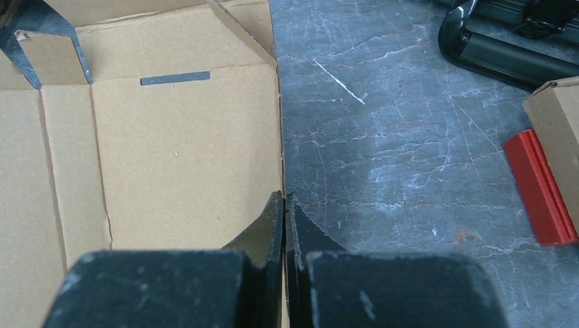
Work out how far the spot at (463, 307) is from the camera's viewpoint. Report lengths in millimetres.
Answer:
30 millimetres
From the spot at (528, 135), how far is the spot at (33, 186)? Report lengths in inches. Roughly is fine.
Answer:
13 inches
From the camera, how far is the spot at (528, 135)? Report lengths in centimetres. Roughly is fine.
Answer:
21 centimetres
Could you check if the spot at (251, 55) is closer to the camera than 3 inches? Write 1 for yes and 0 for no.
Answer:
0
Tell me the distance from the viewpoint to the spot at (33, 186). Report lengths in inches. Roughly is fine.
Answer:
7 inches
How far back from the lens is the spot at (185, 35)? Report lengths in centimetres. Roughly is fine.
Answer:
16 centimetres
